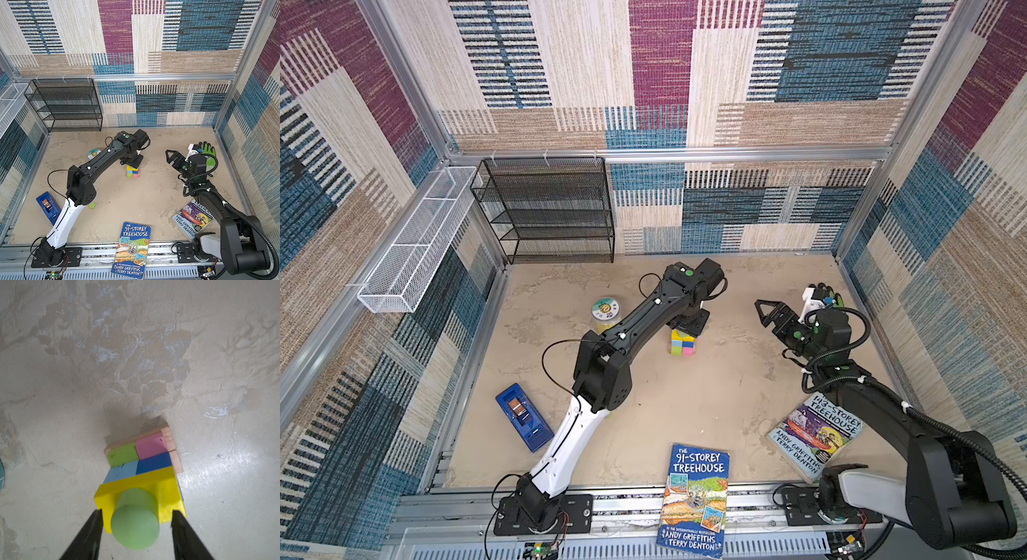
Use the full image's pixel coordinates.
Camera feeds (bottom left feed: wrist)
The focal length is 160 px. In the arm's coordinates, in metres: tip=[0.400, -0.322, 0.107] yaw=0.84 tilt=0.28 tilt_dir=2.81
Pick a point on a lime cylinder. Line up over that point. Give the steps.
Lime cylinder: at (135, 520)
Going straight down, the gripper lands at: (136, 503)
Error right in the image ≈ -0.001 m
Error up in the image ≈ -0.008 m
Image right, in the arm's axes = (cos(yaw), sin(yaw)) = (cos(0.84), sin(0.84)) = (0.667, 0.745)
Image up, in the arm's axes = (-sin(yaw), cos(yaw)) = (-0.745, 0.667)
Move = error right * image right + error up * image up = -0.001 * (0.667, 0.745) + (-0.008) * (-0.745, 0.667) = (0.005, -0.006) m
New position = tip + move = (0.400, -0.322) + (0.005, -0.006) = (0.405, -0.328) m
Length of the move = sqrt(0.005^2 + (-0.006)^2) = 0.008 m
Already lined up (within 0.02 m)? 0.008 < 0.02, so yes
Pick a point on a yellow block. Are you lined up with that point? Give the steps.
Yellow block: at (166, 488)
Going straight down, the gripper lands at: (136, 503)
Error right in the image ≈ 0.019 m
Error up in the image ≈ 0.002 m
Image right, in the arm's axes = (cos(yaw), sin(yaw)) = (cos(0.84), sin(0.84)) = (0.667, 0.745)
Image up, in the arm's axes = (-sin(yaw), cos(yaw)) = (-0.745, 0.667)
Move = error right * image right + error up * image up = 0.019 * (0.667, 0.745) + 0.002 * (-0.745, 0.667) = (0.011, 0.015) m
New position = tip + move = (0.400, -0.322) + (0.011, 0.015) = (0.411, -0.307) m
Length of the move = sqrt(0.011^2 + 0.015^2) = 0.019 m
Lined up (within 0.02 m)? 0.019 < 0.02, so yes
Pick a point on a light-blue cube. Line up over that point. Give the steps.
Light-blue cube: at (122, 473)
Going straight down, the gripper lands at: (136, 503)
Error right in the image ≈ -0.017 m
Error up in the image ≈ -0.004 m
Image right, in the arm's axes = (cos(yaw), sin(yaw)) = (cos(0.84), sin(0.84)) = (0.667, 0.745)
Image up, in the arm's axes = (-sin(yaw), cos(yaw)) = (-0.745, 0.667)
Move = error right * image right + error up * image up = -0.017 * (0.667, 0.745) + (-0.004) * (-0.745, 0.667) = (-0.008, -0.015) m
New position = tip + move = (0.400, -0.322) + (-0.008, -0.015) = (0.392, -0.337) m
Length of the move = sqrt((-0.008)^2 + (-0.015)^2) = 0.017 m
Already lined up (within 0.02 m)? 0.017 < 0.02, so yes
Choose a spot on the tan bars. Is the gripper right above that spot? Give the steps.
Tan bars: at (169, 437)
Going straight down, the gripper lands at: (136, 503)
Error right in the image ≈ 0.027 m
Error up in the image ≈ 0.015 m
Image right, in the arm's axes = (cos(yaw), sin(yaw)) = (cos(0.84), sin(0.84)) = (0.667, 0.745)
Image up, in the arm's axes = (-sin(yaw), cos(yaw)) = (-0.745, 0.667)
Move = error right * image right + error up * image up = 0.027 * (0.667, 0.745) + 0.015 * (-0.745, 0.667) = (0.007, 0.030) m
New position = tip + move = (0.400, -0.322) + (0.007, 0.030) = (0.407, -0.292) m
Length of the move = sqrt(0.007^2 + 0.030^2) = 0.031 m
Lined up (within 0.02 m)? 0.031 >= 0.02, so no
